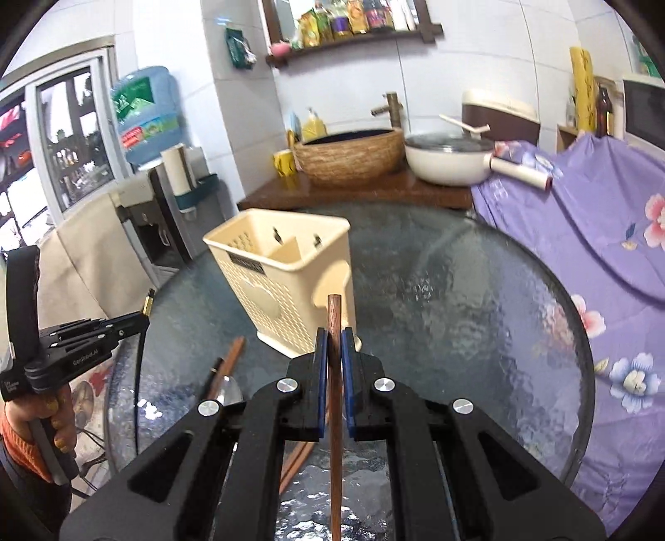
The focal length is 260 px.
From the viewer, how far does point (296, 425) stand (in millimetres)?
62

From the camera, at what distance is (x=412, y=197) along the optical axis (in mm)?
658

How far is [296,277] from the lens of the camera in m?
0.177

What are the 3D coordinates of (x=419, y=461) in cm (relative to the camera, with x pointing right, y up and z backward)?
(2.0, -4.3, -4.3)

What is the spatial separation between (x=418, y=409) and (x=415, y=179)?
2.557 feet

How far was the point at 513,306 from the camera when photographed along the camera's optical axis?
0.934 ft

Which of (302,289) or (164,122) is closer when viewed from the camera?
(302,289)

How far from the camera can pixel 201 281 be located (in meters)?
0.484

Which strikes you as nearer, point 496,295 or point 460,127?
point 496,295

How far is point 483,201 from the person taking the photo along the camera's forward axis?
585 mm

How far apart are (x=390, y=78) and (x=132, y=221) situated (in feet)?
4.157

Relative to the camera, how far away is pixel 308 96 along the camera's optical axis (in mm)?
986

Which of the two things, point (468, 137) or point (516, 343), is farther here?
point (468, 137)

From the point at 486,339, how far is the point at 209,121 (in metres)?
1.062

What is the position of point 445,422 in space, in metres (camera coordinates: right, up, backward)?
(0.034, -0.046, -0.060)

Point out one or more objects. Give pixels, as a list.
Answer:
- brown wooden chopstick [333, 316]
- clear spoon [227, 389]

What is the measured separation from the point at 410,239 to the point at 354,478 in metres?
0.407

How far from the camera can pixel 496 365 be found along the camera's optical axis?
8.95 inches
